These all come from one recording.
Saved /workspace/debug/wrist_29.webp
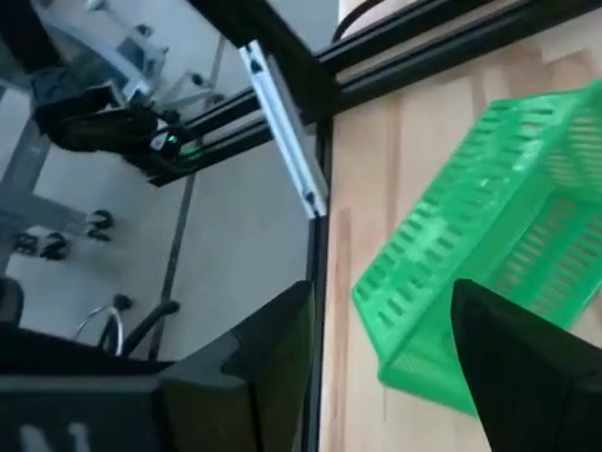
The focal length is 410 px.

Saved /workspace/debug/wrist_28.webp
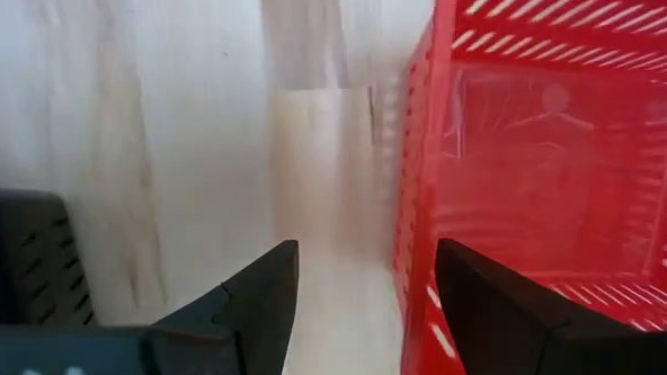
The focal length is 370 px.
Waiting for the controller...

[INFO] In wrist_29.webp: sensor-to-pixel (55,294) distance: 95.7 in.
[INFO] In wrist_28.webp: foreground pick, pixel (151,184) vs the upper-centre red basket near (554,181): Pixel (151,184).
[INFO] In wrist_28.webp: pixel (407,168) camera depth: 5.5 in.
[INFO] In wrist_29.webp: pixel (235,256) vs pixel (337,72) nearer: Pixel (337,72).
